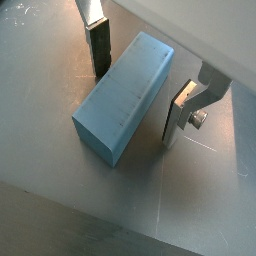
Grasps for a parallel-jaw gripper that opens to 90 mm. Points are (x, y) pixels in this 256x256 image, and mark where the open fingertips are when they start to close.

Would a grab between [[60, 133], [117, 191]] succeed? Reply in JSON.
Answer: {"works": false, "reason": "off_balance"}

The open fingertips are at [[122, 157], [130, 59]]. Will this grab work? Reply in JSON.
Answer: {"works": false, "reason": "too_narrow"}

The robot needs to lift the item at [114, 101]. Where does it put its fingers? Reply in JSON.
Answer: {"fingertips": [[89, 78], [170, 126]]}

